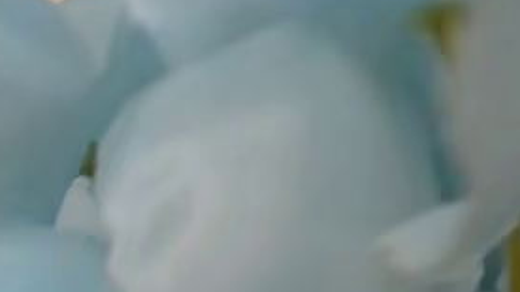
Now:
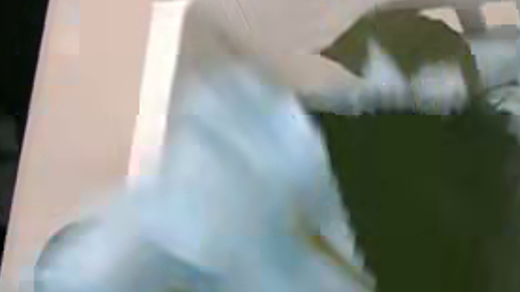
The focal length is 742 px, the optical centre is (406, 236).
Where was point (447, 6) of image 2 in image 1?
out of view
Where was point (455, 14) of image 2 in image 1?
out of view
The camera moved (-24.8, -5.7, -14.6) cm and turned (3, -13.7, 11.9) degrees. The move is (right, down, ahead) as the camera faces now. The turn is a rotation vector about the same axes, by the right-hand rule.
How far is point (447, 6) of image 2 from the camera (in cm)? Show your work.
Same point in image 1: out of view, so can't triangulate
Depth ≈ 29.7 cm
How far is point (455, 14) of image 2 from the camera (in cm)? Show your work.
Same point in image 1: out of view, so can't triangulate
Depth ≈ 30.0 cm
